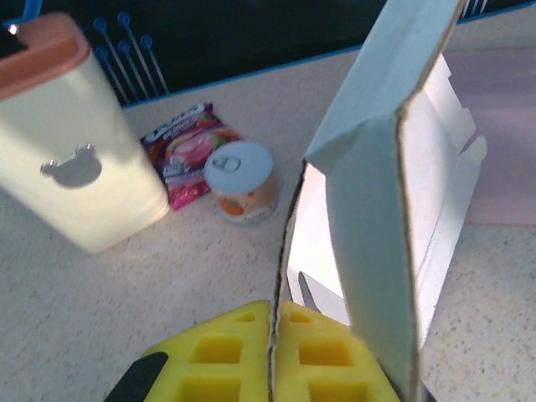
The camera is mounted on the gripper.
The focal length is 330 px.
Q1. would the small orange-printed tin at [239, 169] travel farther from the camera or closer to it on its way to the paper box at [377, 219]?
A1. closer

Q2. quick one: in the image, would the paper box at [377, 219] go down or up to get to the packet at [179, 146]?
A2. up

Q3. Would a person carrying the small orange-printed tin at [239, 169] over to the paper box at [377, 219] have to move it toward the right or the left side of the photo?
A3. right

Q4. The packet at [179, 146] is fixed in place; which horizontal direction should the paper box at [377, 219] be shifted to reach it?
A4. left

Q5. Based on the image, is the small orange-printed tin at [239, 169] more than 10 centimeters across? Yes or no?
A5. no

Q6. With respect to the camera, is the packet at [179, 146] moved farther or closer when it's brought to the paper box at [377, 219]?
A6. closer

